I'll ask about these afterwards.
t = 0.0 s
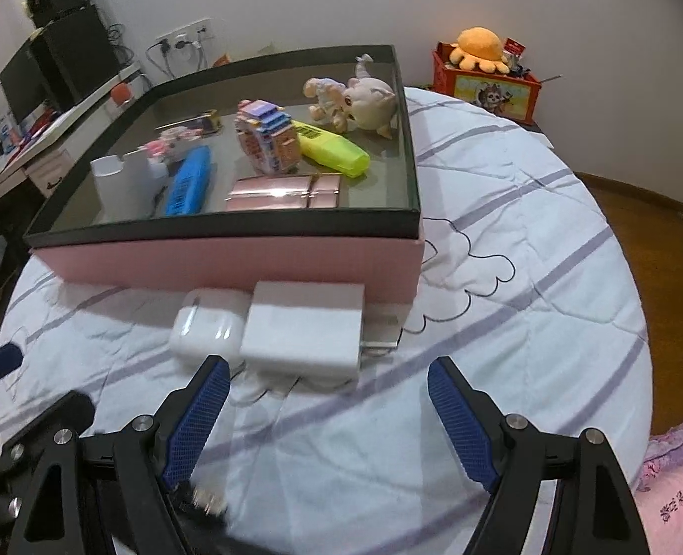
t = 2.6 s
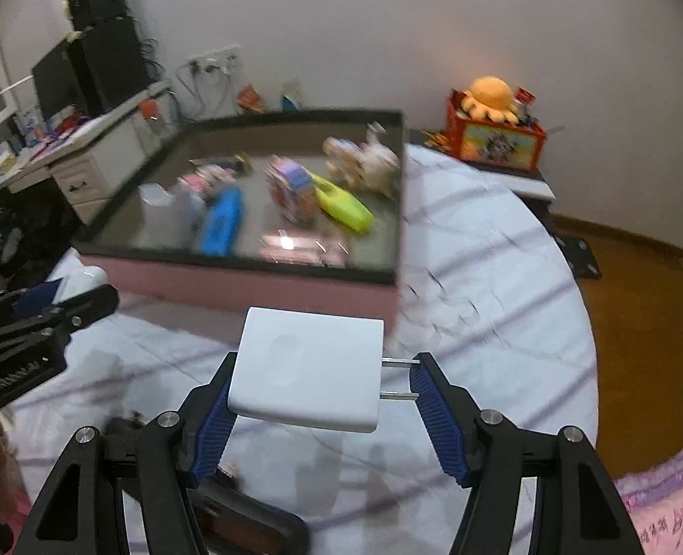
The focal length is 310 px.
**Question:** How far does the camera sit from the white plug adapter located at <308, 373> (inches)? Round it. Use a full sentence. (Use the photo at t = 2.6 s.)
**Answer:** The camera sees the white plug adapter located at <308, 373> at a depth of 4 inches.

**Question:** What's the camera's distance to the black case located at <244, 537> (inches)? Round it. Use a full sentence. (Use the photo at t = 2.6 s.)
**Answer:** The black case located at <244, 537> is at a depth of 4 inches.

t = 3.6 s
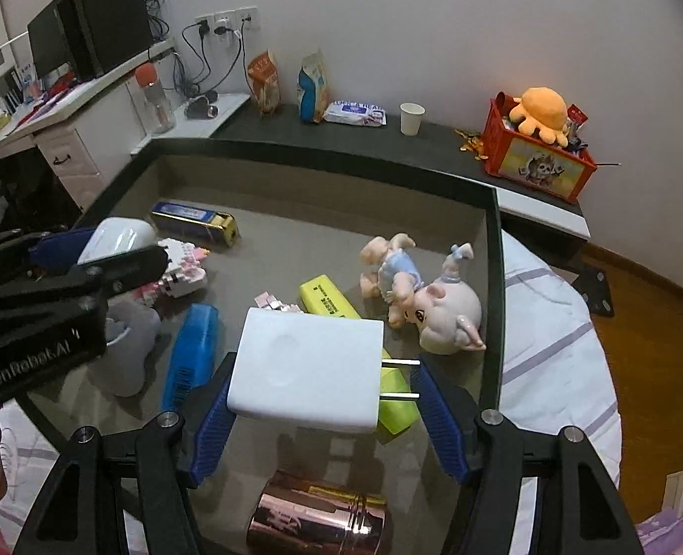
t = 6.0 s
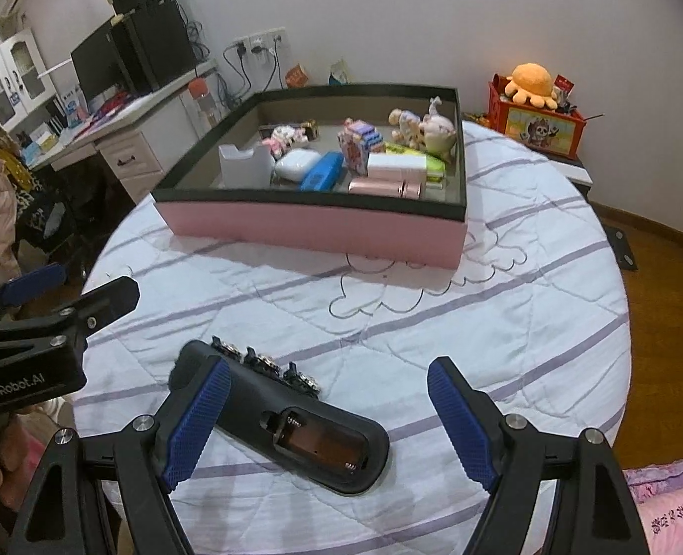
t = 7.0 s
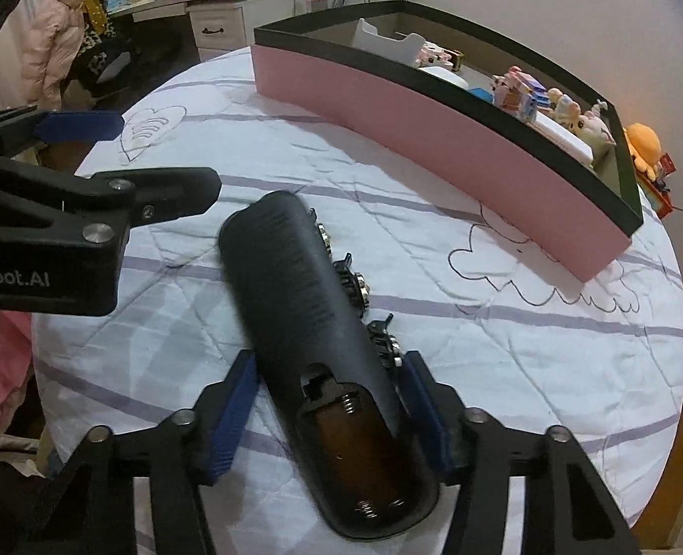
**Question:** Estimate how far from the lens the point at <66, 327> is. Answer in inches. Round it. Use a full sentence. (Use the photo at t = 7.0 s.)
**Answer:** Measured from the camera, the point at <66, 327> is 4 inches away.

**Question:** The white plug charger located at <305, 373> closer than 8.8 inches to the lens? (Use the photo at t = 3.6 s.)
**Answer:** Yes.

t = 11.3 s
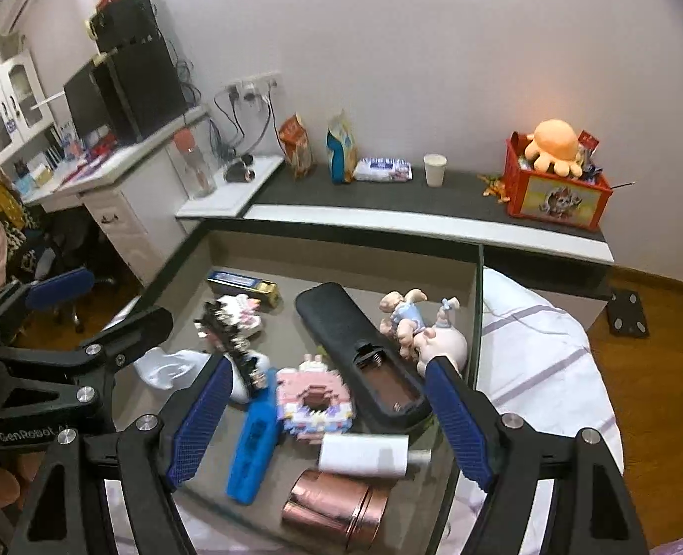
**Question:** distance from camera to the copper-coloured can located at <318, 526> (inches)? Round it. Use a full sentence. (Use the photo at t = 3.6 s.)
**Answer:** Seen from the camera, the copper-coloured can located at <318, 526> lies at a depth of 4 inches.

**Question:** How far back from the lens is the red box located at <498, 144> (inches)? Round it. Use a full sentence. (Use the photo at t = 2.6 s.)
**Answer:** The camera is separated from the red box located at <498, 144> by 33 inches.

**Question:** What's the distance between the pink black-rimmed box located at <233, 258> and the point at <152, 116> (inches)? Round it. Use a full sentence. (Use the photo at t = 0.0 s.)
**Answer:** As the crow flies, the pink black-rimmed box located at <233, 258> to the point at <152, 116> is 11 inches.

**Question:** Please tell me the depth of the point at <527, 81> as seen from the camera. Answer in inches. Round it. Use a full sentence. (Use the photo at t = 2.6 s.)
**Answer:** The estimated depth of the point at <527, 81> from the camera is 32 inches.

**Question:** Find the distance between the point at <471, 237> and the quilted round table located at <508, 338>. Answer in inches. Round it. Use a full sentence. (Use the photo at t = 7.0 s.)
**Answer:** The real-world distance between the point at <471, 237> and the quilted round table located at <508, 338> is approximately 2 inches.

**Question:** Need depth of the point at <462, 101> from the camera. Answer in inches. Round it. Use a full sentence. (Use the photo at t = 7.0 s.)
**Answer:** From the look of it, the point at <462, 101> is 5 inches from the camera.

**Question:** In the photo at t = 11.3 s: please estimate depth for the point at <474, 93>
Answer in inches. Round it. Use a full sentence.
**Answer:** Seen from the camera, the point at <474, 93> lies at a depth of 31 inches.

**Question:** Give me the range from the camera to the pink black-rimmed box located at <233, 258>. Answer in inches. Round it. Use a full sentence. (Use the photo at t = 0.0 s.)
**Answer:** From the lens, the pink black-rimmed box located at <233, 258> is about 5 inches away.

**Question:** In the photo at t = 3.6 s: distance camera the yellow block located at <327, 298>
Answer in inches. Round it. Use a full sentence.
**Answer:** The distance between the lens and the yellow block located at <327, 298> is 7 inches.

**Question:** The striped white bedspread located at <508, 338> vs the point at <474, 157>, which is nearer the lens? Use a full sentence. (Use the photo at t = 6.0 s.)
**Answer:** Looking at the striped white bedspread located at <508, 338> and the point at <474, 157>, the camera sits closer to the striped white bedspread located at <508, 338>.

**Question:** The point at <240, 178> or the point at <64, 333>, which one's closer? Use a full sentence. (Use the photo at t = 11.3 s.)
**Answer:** Looking at the point at <64, 333> and the point at <240, 178>, what sits nearer the lens is the point at <240, 178>.

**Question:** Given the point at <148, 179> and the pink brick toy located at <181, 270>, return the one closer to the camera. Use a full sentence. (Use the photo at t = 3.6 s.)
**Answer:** Measured from the camera, the closer of the point at <148, 179> and the pink brick toy located at <181, 270> is the pink brick toy located at <181, 270>.

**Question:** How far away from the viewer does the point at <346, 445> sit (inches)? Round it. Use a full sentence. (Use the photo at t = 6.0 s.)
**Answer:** From the look of it, the point at <346, 445> is 6 inches from the camera.

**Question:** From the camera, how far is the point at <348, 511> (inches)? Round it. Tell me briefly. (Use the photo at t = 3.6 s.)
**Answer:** The depth of the point at <348, 511> is 4 inches.

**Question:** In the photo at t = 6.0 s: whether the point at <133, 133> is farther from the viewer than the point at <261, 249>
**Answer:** Yes.

